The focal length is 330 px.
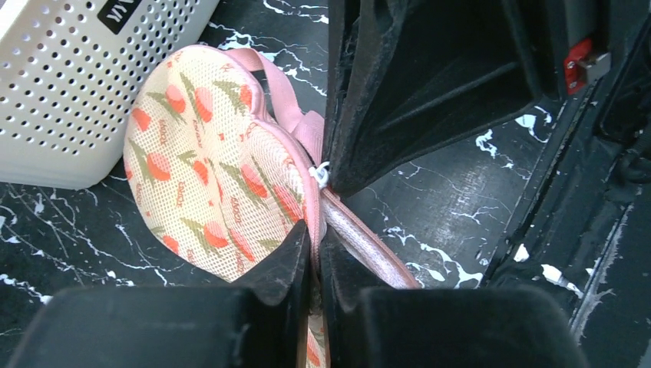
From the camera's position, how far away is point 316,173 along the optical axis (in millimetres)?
132

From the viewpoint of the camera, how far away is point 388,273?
0.430 ft

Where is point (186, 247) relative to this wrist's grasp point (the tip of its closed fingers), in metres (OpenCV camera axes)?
(-0.105, 0.030, 0.117)

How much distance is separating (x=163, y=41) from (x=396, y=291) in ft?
1.091

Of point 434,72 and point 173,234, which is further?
point 173,234

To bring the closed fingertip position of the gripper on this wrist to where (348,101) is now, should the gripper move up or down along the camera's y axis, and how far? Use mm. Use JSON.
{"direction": "up", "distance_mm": 46}

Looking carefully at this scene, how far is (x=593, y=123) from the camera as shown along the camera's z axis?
0.963ft

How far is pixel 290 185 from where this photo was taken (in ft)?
0.476

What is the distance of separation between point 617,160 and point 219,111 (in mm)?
335

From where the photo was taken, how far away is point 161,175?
27.6cm

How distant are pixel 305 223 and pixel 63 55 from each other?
0.707 feet

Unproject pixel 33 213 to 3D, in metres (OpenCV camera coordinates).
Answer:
(-0.294, 0.027, 0.337)

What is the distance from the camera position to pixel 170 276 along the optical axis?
1.026 feet

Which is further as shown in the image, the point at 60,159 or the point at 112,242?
the point at 112,242

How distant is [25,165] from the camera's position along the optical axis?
9.73 inches

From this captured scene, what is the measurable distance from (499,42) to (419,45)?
0.023 m

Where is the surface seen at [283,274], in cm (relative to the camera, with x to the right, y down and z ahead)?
(-0.9, 2.2, 8.5)

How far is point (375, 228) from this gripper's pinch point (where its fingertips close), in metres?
0.161

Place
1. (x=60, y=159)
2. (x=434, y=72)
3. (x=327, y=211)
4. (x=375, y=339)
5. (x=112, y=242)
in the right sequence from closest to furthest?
(x=375, y=339), (x=434, y=72), (x=327, y=211), (x=60, y=159), (x=112, y=242)

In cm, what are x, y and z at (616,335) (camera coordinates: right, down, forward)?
(24.2, 12.1, 26.7)

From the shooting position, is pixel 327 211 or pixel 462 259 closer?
pixel 327 211

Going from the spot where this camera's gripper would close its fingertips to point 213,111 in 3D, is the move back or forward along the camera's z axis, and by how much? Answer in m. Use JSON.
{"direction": "forward", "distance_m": 0.074}

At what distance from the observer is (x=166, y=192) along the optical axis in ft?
0.901

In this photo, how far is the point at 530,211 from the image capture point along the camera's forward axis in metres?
0.289

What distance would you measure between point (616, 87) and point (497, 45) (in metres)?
0.290

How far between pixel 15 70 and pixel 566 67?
281 mm

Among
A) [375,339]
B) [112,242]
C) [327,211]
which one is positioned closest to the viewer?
[375,339]
